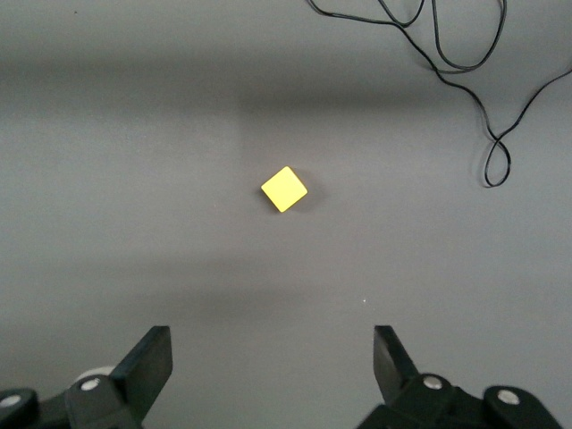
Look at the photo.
Need depth of the point at (x=87, y=134) from the camera. I need it in cm. Digits only.
Answer:
56.3
Estimate how far from the lens the point at (x=515, y=103) is. I need it in cm. Digits only.
Answer:
53.4
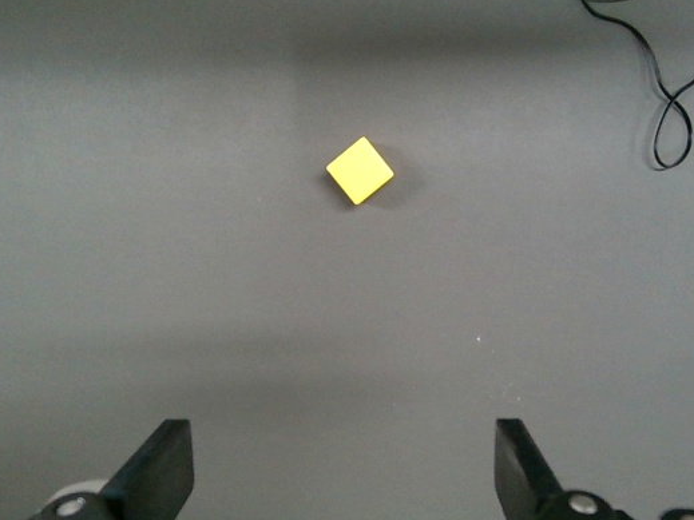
Need depth of the point at (x=166, y=455) from the camera. I need it in cm. Digits only.
Answer:
13.5
Estimate how far from the lens the point at (x=341, y=183) is. I need it in cm. Digits only.
Answer:
52.8
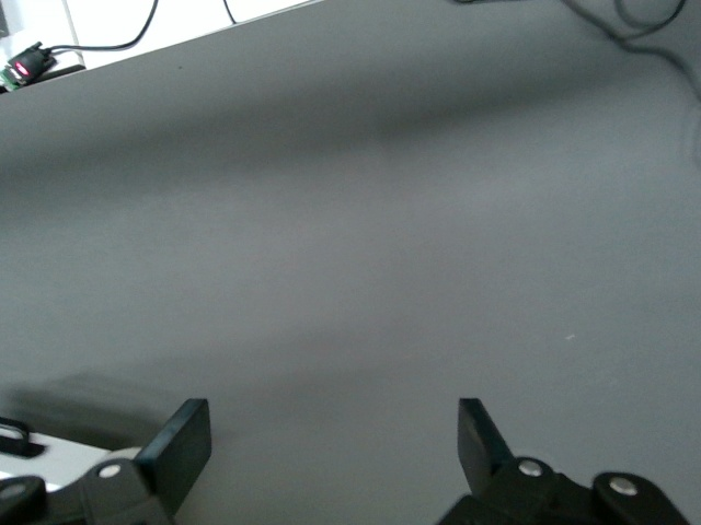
Need depth of the point at (x=624, y=477) from the camera. I need it in cm. Digits only.
Answer:
9.9
Estimate how far from the lens the point at (x=390, y=292) is. I need it in cm. Digits only.
Answer:
59.6
